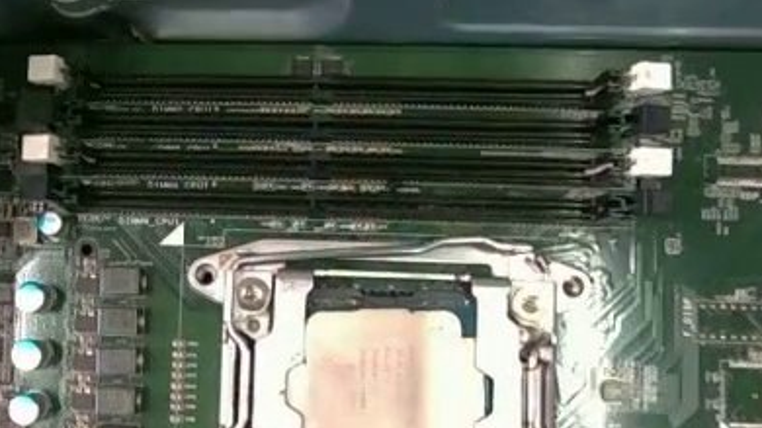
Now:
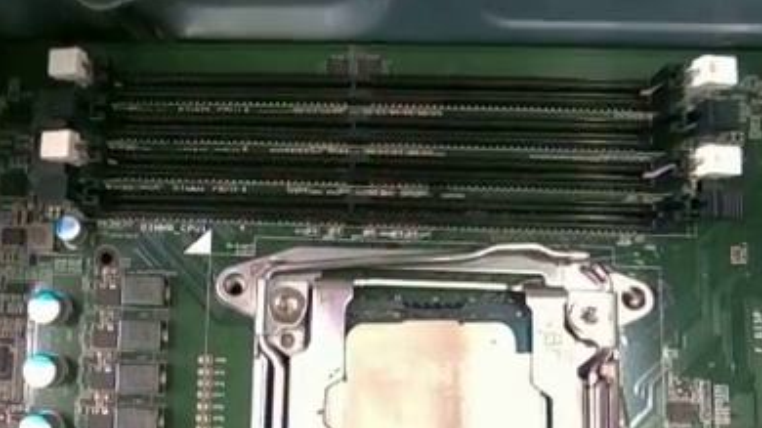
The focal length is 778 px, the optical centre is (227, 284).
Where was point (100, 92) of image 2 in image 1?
[78, 96]
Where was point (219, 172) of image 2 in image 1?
[191, 169]
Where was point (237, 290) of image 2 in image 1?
[207, 279]
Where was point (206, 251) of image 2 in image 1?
[179, 242]
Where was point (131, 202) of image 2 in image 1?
[109, 197]
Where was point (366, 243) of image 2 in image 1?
[327, 235]
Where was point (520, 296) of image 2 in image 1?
[467, 285]
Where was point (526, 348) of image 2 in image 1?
[471, 334]
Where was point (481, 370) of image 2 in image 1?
[429, 354]
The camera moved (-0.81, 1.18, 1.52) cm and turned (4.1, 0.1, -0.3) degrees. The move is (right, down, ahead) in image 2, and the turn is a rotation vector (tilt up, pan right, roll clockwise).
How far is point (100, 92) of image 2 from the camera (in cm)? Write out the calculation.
Match in image 1: (78, 96)
Lens distortion: small
Without the rotation = (78, 96) rotated by (-4.1, -0.1, 0.3) degrees = (80, 153)
Shift in y = 153 - 92 = 61 px
Pixels from centre = 153 - 284 = -131 px
Depth = (focal length * move down - pixels from centre * move ahead) / shift = (778 * 1.18 - (-131) * 1.52) / 61 = (918.04 - (-199.12)) / 61 = 1117.16 / 61 = 18.3 cm
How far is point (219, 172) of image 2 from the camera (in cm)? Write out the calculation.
Match in image 1: (191, 169)
Lens distortion: small
Without the rotation = (191, 169) rotated by (-4.1, -0.1, 0.3) degrees = (190, 225)
Shift in y = 225 - 172 = 53 px
Pixels from centre = 225 - 284 = -59 px
Depth = (focal length * move down - pixels from centre * move ahead) / shift = (778 * 1.18 - (-59) * 1.52) / 53 = (918.04 - (-89.68)) / 53 = 1007.72 / 53 = 19.0 cm
